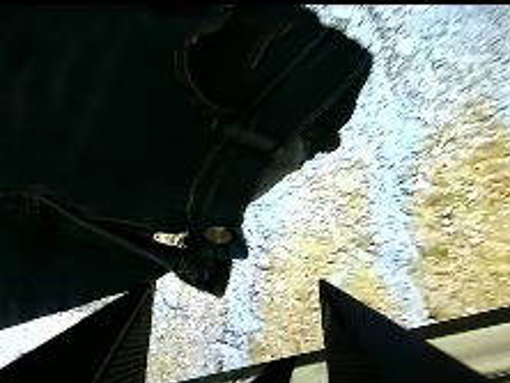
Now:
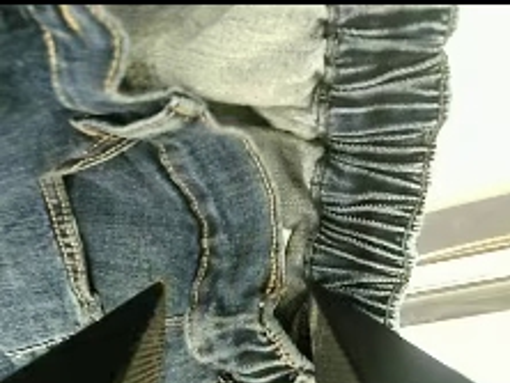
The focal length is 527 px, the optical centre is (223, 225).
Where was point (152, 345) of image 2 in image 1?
on the gripper
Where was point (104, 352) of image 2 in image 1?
on the gripper
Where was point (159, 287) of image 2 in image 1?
on the gripper
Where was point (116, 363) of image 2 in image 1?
on the gripper
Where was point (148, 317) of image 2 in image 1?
on the gripper
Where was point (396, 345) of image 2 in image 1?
on the gripper
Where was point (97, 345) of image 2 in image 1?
on the gripper
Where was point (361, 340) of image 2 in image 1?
on the gripper
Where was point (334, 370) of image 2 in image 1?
on the gripper
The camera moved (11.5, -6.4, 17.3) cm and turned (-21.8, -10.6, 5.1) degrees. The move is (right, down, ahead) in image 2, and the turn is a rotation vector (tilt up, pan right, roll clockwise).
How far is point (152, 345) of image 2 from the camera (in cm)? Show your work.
In image 1: it moves with the camera, so can't triangulate
Depth by eye ≈ 14.7 cm
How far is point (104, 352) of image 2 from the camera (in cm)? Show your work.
In image 1: it moves with the camera, so can't triangulate
Depth by eye ≈ 11.5 cm
